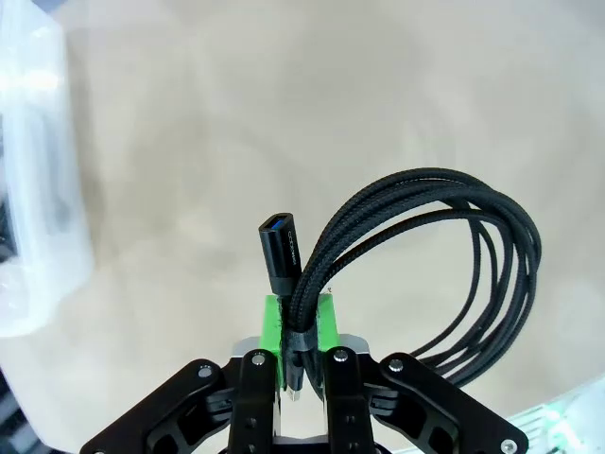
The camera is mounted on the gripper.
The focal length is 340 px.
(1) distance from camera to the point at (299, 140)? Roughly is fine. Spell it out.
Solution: Eleven inches.
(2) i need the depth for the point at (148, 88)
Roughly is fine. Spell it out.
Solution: Eleven inches.
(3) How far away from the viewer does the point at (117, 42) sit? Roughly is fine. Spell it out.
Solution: Eleven inches.
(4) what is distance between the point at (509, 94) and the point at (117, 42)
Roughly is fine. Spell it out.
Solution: Sixteen inches.
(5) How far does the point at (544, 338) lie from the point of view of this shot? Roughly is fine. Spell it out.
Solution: Twelve inches.
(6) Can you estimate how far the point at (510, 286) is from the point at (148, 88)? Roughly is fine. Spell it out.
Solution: Sixteen inches.
